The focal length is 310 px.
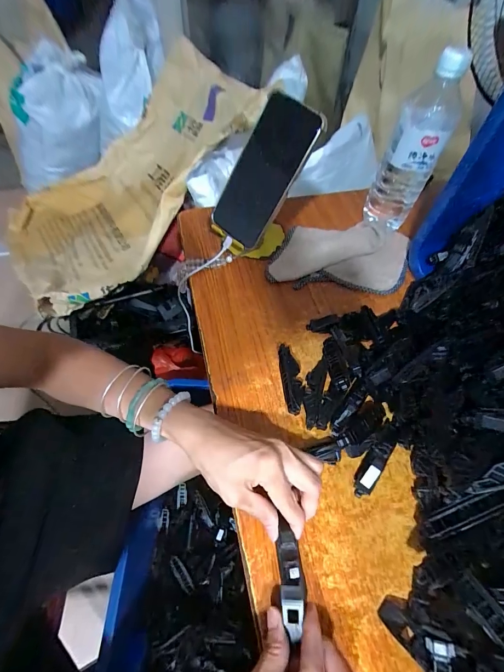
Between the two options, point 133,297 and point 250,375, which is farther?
point 133,297

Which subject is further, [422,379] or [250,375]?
[250,375]

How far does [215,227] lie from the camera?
0.419 metres

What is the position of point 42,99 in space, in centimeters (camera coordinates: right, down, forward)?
(-66.9, -75.5, 99.0)

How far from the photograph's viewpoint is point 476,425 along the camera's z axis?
0.262m

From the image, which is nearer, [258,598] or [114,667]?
[258,598]

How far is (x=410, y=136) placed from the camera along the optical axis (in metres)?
0.381

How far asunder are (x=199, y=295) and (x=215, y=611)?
0.618 m

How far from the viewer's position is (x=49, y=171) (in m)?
1.096

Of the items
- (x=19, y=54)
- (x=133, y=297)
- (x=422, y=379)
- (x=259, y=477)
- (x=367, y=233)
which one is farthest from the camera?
(x=19, y=54)

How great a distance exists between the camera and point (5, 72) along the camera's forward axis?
1.022 metres

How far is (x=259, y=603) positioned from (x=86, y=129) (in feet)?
4.327

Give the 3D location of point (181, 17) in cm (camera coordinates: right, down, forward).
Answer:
(-15.6, -70.5, 68.7)

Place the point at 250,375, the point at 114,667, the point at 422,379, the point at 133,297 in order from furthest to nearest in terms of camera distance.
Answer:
the point at 133,297 > the point at 114,667 > the point at 250,375 > the point at 422,379

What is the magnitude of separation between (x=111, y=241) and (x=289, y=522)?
2.502 ft

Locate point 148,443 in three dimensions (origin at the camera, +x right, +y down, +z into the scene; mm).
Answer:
(-155, 162, 466)

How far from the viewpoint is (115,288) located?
678mm

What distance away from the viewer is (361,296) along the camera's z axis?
419 millimetres

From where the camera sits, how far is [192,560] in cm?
63.7

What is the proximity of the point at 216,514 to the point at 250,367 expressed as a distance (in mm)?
491

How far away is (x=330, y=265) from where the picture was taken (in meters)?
0.434

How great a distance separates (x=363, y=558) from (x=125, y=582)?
0.564 meters

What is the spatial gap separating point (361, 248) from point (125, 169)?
81.4cm
